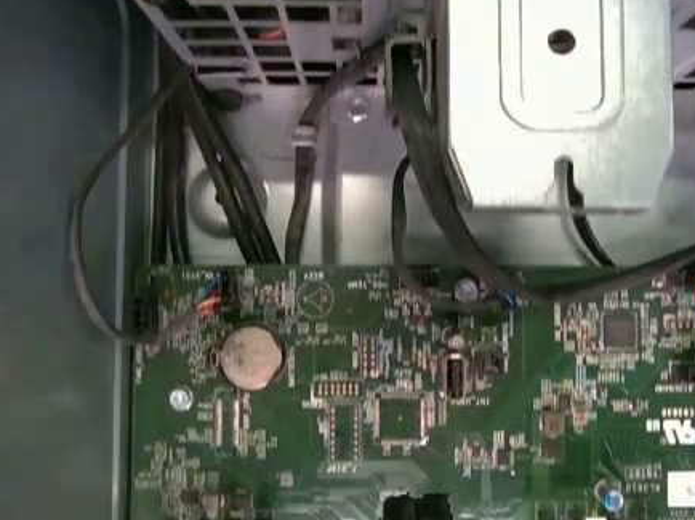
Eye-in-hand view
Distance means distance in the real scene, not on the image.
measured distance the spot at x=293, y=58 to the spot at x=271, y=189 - 5.2 cm
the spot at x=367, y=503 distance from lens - 20.9 cm
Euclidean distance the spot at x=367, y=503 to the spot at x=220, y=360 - 6.7 cm
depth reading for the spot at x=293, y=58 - 19.6 cm
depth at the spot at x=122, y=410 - 20.8 cm
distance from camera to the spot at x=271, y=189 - 23.2 cm
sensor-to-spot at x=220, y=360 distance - 20.7 cm
